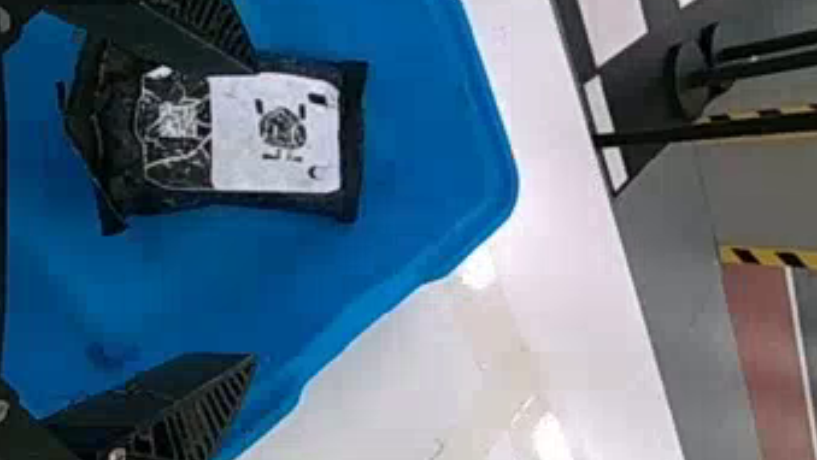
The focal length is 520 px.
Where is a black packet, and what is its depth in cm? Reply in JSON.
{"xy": [167, 162], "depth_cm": 21.3}
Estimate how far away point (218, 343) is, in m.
0.237
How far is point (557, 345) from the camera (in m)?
0.439
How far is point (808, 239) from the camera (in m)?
2.163
